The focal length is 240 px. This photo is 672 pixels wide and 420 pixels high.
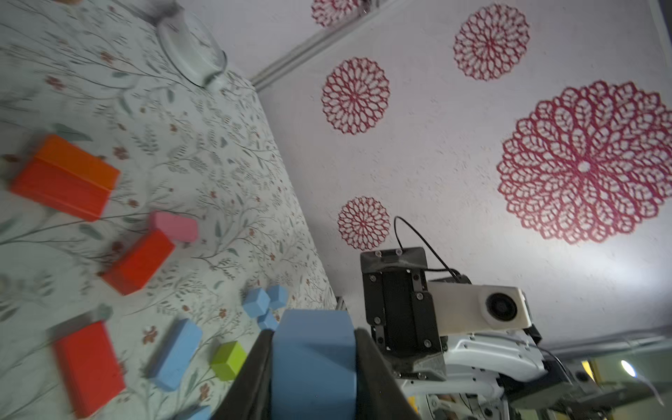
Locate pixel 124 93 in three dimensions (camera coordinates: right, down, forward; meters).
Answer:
(-0.247, -0.137, 0.299)

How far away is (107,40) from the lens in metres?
0.30

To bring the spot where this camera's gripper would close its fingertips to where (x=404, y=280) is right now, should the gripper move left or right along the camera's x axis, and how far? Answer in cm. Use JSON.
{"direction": "right", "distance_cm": 8.4}

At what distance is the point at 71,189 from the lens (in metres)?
0.20

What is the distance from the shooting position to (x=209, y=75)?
44.1 centimetres

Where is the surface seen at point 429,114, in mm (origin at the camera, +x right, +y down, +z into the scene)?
(312, -249, 666)

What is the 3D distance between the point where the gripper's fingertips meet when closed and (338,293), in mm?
765

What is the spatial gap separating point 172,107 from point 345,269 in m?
0.64

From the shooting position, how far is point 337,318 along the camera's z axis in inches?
3.71

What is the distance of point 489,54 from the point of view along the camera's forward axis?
610 millimetres

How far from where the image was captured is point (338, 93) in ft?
2.39

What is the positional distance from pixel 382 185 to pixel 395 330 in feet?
1.80

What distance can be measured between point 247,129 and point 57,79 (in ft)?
1.08

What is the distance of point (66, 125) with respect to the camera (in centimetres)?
23.1

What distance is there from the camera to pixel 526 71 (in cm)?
59.3

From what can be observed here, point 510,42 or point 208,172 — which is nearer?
point 208,172

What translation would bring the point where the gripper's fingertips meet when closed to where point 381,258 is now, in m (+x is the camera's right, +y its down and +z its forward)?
(0.062, -0.003, 0.141)

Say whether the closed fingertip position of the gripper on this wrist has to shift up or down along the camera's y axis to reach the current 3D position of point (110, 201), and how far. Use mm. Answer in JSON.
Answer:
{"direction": "up", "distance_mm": 57}

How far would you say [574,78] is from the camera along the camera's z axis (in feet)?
1.87

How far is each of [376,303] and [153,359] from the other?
226 millimetres

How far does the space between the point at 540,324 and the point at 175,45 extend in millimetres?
1063

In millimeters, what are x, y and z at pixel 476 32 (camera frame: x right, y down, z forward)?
(410, -429, 612)

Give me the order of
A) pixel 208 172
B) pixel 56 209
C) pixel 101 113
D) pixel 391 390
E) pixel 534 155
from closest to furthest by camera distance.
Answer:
pixel 391 390, pixel 56 209, pixel 101 113, pixel 208 172, pixel 534 155

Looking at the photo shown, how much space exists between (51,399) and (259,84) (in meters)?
0.78

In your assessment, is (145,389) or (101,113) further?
(101,113)

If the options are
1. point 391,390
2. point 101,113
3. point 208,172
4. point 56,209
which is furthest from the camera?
point 208,172

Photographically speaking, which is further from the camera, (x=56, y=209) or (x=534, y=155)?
(x=534, y=155)
